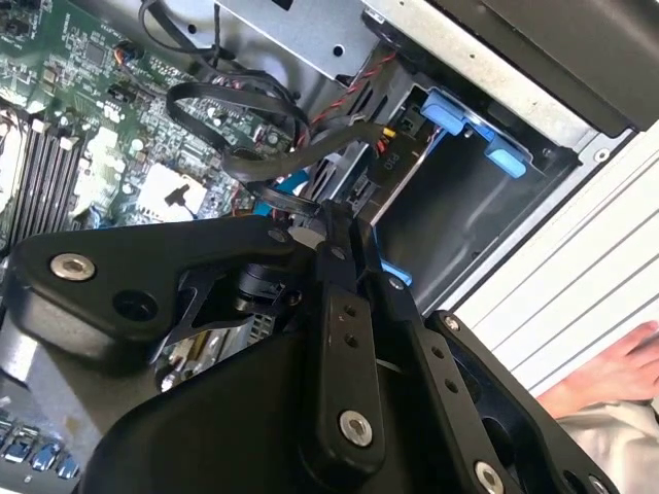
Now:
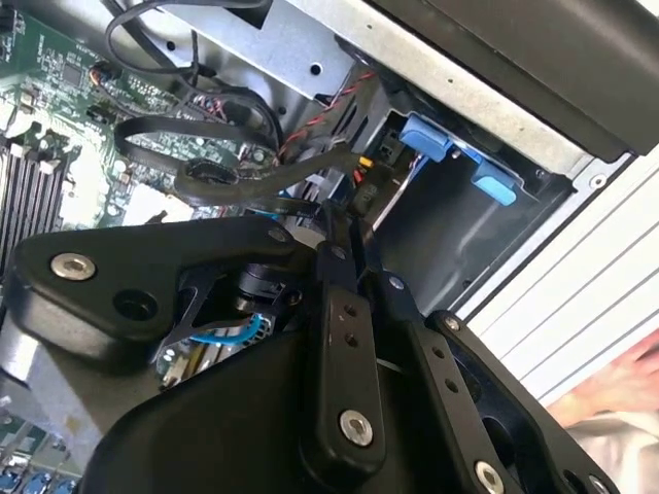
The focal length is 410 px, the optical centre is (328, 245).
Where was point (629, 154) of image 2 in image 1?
[631, 130]
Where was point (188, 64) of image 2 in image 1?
[209, 46]
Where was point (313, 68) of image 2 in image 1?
[336, 49]
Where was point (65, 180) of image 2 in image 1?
[82, 157]
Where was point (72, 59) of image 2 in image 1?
[96, 38]
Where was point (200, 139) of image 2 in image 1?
[218, 119]
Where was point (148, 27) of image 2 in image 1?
[171, 10]
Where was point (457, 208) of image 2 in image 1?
[466, 188]
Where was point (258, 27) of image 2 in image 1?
[286, 8]
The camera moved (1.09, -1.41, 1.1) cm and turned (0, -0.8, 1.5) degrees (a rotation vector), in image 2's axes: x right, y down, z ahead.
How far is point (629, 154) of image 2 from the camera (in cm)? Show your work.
Same point in image 1: (631, 130)
Lens distortion: small
Without the rotation = (631, 130) rotated by (0, 0.8, -1.5) degrees = (637, 121)
Shift in y = 121 - 154 = -33 px
Pixels from centre = 121 - 245 = -124 px
Depth = (focal length × move down - pixels from centre × move ahead) / shift = (410 × (-1.41) - (-124) × 1.1) / (-33) = (-578.1 - (-136.4)) / (-33) = -441.7 / (-33) = 13.4 cm
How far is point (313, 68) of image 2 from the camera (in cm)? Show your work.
Same point in image 1: (336, 49)
Lens distortion: small
Without the rotation = (336, 49) rotated by (0, 0.8, -1.5) degrees = (337, 49)
Shift in x = 337 - 313 = 24 px
Pixels from centre = 337 - 328 = 9 px
Depth = (focal length × move right - pixels from centre × move ahead) / shift = (410 × 1.09 - 9 × 1.1) / 24 = (446.9 - 9.9) / 24 = 437 / 24 = 18.2 cm
